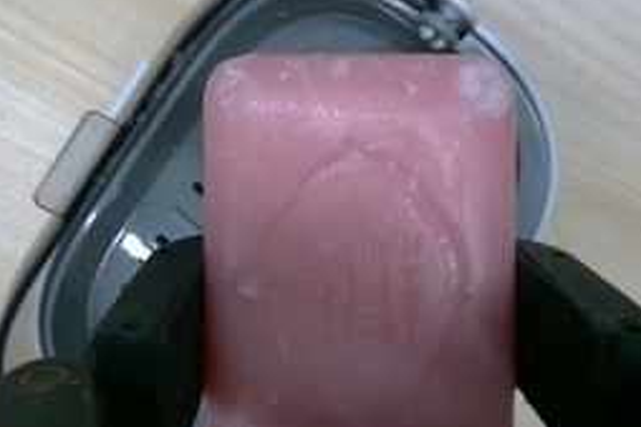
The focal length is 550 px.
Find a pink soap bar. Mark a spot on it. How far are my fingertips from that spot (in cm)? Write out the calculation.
Where the fingertips would meet: at (350, 274), depth ≈ 11.2 cm
Pink soap bar: at (362, 142), depth ≈ 8.1 cm
Forward = object depth − fingertip depth = 8.1 − 11.2 = -3.1 cm
Right of the fingertips ≈ -0.1 cm
Down from the fingertips ≈ -2.1 cm
Total distance = √(forward² + right² + down²) = √((-3.1)² + (-0.1)² + (-2.1)²) = 3.7 cm
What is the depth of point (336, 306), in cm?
8.4
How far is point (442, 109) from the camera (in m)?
0.081
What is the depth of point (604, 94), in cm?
15.9
